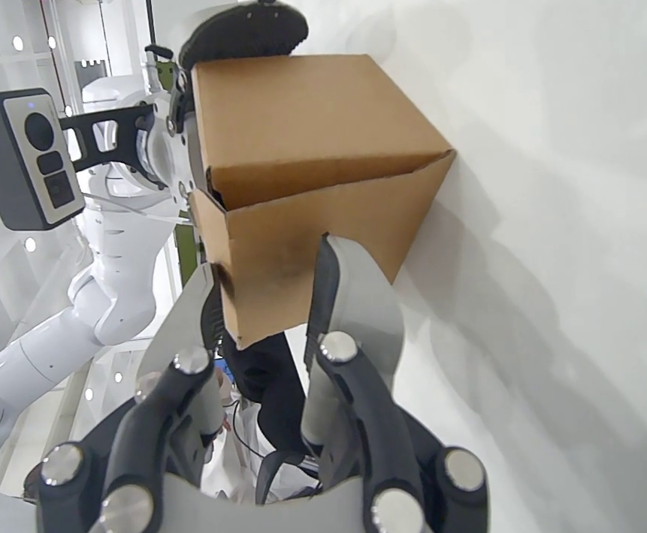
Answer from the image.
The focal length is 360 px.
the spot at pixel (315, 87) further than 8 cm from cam yes
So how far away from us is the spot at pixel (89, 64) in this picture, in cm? about 522.0 cm
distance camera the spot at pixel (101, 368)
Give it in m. about 5.025 m
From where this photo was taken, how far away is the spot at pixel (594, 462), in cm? about 7.8 cm
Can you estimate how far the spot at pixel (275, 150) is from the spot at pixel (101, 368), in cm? about 613.0 cm
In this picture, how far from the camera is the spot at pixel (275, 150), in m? about 0.105 m
